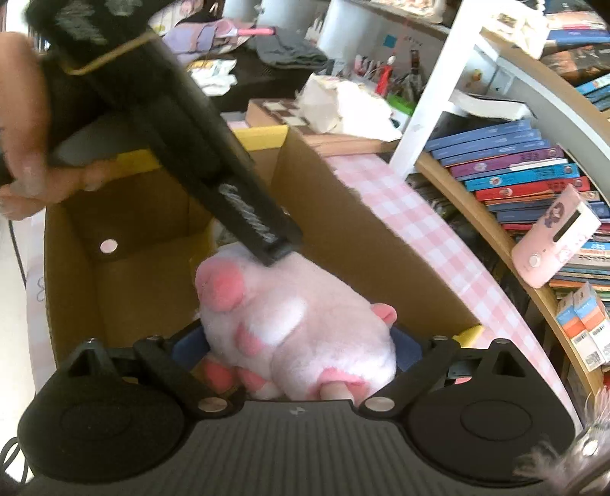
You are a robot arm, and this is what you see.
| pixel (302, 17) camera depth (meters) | 0.830 |
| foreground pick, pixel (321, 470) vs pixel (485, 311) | pixel (321, 470) |
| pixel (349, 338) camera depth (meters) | 0.098 |
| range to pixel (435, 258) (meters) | 0.371 |
